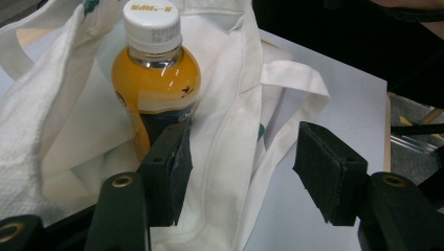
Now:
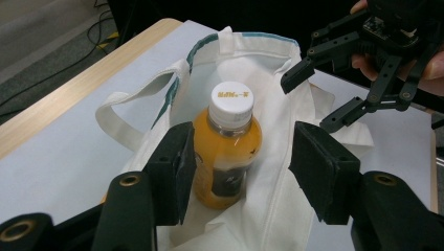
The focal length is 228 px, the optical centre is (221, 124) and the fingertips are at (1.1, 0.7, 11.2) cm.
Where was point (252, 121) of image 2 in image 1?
[184, 51]
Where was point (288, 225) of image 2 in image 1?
[227, 178]
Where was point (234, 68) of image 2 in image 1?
[185, 24]
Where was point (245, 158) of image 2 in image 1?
[177, 97]
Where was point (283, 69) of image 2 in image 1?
[237, 27]
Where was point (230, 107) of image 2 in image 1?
[146, 21]
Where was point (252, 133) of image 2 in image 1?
[184, 65]
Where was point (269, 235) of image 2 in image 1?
[208, 192]
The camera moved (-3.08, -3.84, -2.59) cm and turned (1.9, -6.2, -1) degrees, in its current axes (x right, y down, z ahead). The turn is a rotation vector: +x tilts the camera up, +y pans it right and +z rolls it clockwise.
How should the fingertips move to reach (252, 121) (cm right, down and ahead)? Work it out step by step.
Match in image 1: (184, 51)
Lens distortion: small
Without the rotation = (184, 51) rotated by (-1.9, 6.2, 1) degrees = (210, 60)
Shift in y = 60 - 121 = -61 px
Pixels from centre = 60 - 124 = -64 px
Depth = (focal length * move down - pixels from centre * move ahead) / shift = (228 * (-3.84) - (-64) * (-2.59)) / (-61) = (-875.52 - 165.76) / (-61) = -1041.28 / (-61) = 17.1 cm
Right of the camera = (x - centre x) * depth / focal length = (252 - 221) * 17.1 / 228 = 2.3 cm
Down from the camera = (y - centre y) * depth / focal length = (121 - 124) * 17.1 / 228 = -0.2 cm
Offset = (right, down, depth) - fingertips = (2.3, -0.2, 17.1) - (1.1, 0.7, 11.2) = (1.2, -0.9, 5.9) cm
Is that point where the fingertips would close? no
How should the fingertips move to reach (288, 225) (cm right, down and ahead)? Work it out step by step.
Match in image 1: (227, 178)
Lens distortion: small
Without the rotation = (227, 178) rotated by (-1.9, 6.2, 1) degrees = (251, 187)
Shift in y = 187 - 225 = -38 px
Pixels from centre = 187 - 124 = 63 px
Depth = (focal length * move down - pixels from centre * move ahead) / shift = (228 * (-3.84) - 63 * (-2.59)) / (-38) = (-875.52 - (-163.17)) / (-38) = -712.35 / (-38) = 18.7 cm
Right of the camera = (x - centre x) * depth / focal length = (288 - 221) * 18.7 / 228 = 5.5 cm
Down from the camera = (y - centre y) * depth / focal length = (225 - 124) * 18.7 / 228 = 8.3 cm
Offset = (right, down, depth) - fingertips = (5.5, 8.3, 18.7) - (1.1, 0.7, 11.2) = (4.4, 7.6, 7.5) cm
Is that point where the fingertips would close? no
